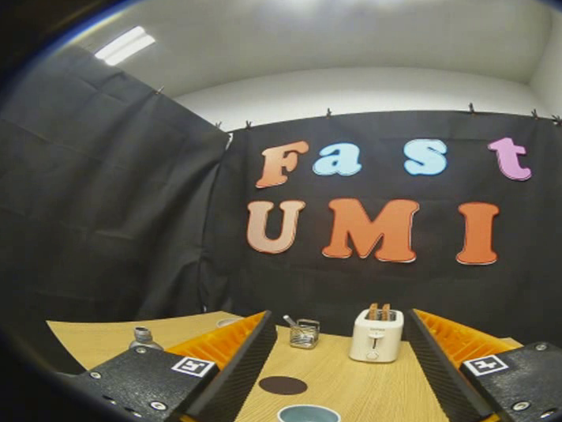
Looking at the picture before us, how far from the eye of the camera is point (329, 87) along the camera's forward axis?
1.553 meters

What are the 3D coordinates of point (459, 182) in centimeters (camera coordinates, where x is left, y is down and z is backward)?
(-71.1, -14.7, -85.9)

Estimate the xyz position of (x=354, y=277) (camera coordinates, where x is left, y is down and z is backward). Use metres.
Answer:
(-0.288, 0.310, -0.981)

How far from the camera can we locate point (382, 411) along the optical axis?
0.989ft

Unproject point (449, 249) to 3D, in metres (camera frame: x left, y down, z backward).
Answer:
(-0.624, 0.162, -0.808)

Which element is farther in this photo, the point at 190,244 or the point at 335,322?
the point at 190,244

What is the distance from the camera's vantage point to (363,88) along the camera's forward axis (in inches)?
56.20

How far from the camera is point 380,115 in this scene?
3.802 ft

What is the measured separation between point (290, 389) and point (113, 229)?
107.2cm

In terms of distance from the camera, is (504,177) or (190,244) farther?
(190,244)

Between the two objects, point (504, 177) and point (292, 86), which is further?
point (292, 86)

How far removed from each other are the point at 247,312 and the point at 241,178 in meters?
0.856

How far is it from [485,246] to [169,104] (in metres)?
1.782

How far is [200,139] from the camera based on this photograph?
1.525m

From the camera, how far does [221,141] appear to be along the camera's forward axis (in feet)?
5.540

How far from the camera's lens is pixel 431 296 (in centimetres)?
79.0

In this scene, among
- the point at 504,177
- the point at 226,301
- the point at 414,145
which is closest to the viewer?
the point at 504,177

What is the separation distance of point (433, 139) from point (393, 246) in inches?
23.11

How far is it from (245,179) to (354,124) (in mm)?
705

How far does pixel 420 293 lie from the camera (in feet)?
2.681

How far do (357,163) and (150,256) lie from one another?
1.162 m

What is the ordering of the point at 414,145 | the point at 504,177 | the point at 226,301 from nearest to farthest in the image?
1. the point at 504,177
2. the point at 414,145
3. the point at 226,301

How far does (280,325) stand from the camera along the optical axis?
1107 mm
